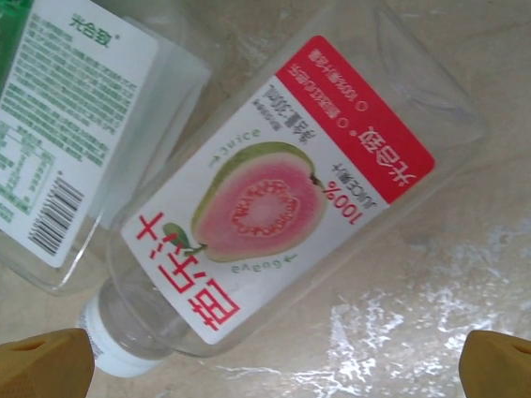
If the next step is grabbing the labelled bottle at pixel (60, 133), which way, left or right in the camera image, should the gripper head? left
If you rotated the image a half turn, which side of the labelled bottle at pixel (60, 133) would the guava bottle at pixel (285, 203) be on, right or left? left
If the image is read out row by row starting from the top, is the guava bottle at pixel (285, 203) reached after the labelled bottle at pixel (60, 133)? yes
